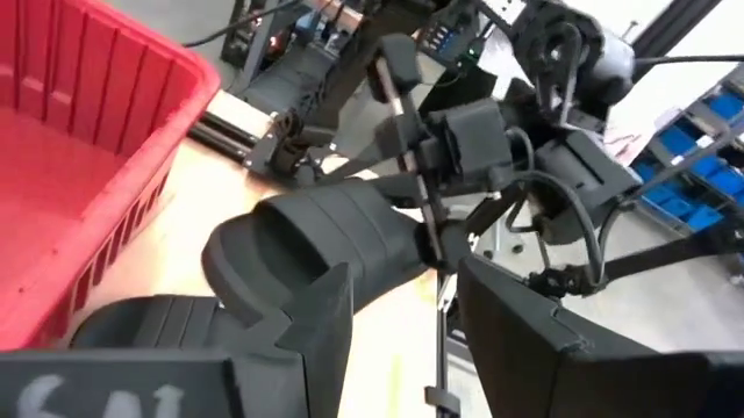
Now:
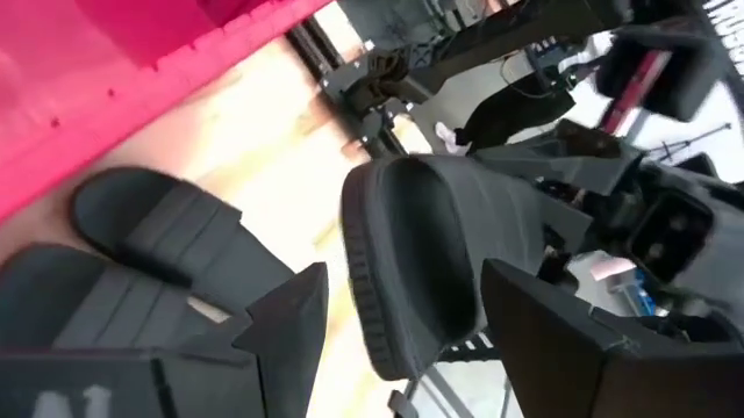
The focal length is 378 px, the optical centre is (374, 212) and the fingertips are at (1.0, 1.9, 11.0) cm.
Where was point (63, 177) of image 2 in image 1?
[42, 318]
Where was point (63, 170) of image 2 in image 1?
[39, 317]
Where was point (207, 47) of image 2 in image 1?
[117, 186]
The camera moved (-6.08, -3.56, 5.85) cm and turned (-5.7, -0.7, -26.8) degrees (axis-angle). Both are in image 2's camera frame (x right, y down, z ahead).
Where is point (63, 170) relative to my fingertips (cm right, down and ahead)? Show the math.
Match in image 1: (39, 317)
Lens distortion: small
Corrected for the turn = (39, 317) rotated by (5.7, 0.7, 26.8) degrees = (45, 120)
Shift in y = 120 - 170 = -50 px
Pixels from centre = 120 - 212 = -92 px
Depth = (focal length * move down - pixels from centre * move ahead) / shift = (378 * (-3.56) - (-92) * 5.85) / (-50) = (-1345.68 - (-538.2)) / (-50) = -807.48 / (-50) = 16.1 cm
Right of the camera: about -13.4 cm
Down from the camera: about -1.9 cm
Offset = (right, down, depth) - fingertips = (-13.4, -1.9, 16.1) - (1.0, 1.9, 11.0) = (-14.4, -3.8, 5.1) cm
Between the fingers? no
